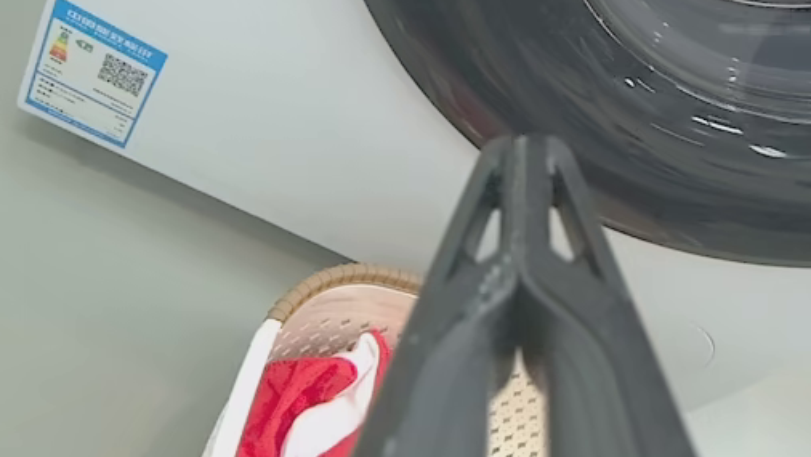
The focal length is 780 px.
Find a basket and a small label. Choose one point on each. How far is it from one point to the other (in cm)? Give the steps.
Basket: pixel (351, 299), depth ≈ 46.7 cm
Small label: pixel (95, 71), depth ≈ 50.4 cm
Offset across the image ≈ 22.4 cm
Depth offset = 50.4 − 46.7 = 3.7 cm
Distance = √(offset across the image² + depth offset²) = √(22.4² + 3.7²) = 22.7 cm
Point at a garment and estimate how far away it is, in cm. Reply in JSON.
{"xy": [314, 392], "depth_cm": 45.2}
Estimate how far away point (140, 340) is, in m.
0.507
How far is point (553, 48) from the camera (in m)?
0.419
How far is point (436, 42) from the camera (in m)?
0.411
